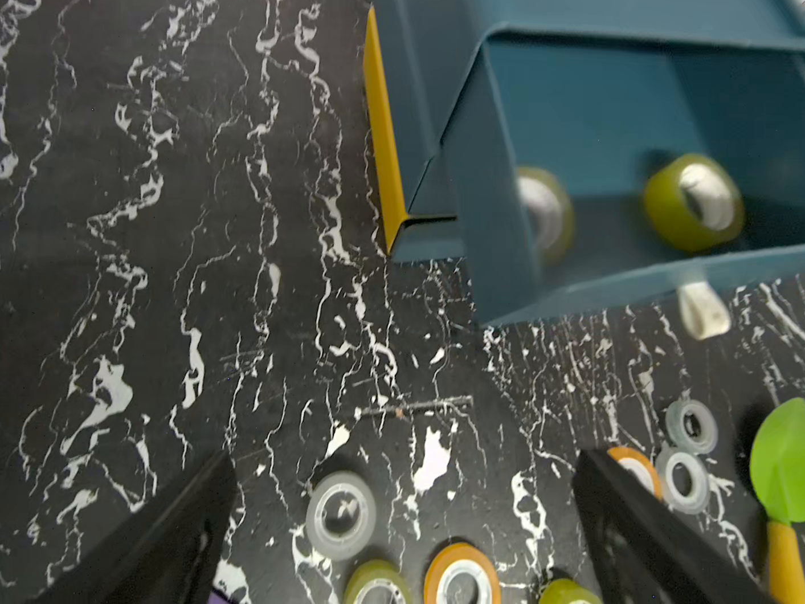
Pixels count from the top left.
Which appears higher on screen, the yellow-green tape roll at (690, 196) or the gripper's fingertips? The yellow-green tape roll at (690, 196).
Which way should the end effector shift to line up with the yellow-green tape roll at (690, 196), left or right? Right.
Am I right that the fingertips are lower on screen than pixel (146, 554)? No.
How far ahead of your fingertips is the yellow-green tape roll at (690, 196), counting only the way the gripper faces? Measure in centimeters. Approximately 15.2 centimeters.
